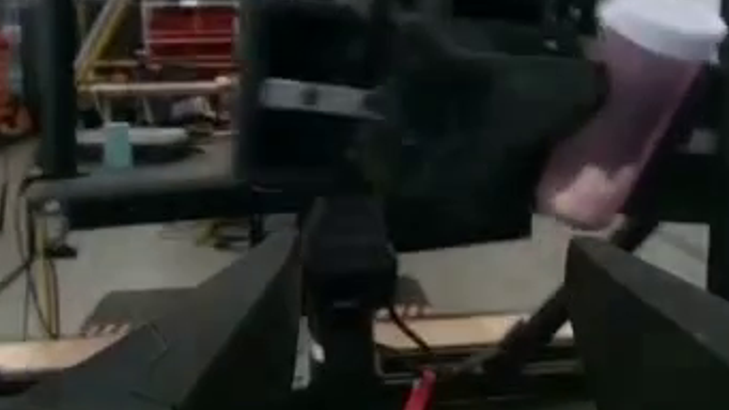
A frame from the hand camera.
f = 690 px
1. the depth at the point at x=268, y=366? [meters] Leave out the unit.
0.086
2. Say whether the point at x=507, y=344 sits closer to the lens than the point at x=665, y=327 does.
no
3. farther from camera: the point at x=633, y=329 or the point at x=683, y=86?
point at x=683, y=86
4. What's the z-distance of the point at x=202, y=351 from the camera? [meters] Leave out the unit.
0.070
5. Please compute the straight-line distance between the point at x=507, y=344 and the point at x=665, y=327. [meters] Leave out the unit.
0.586
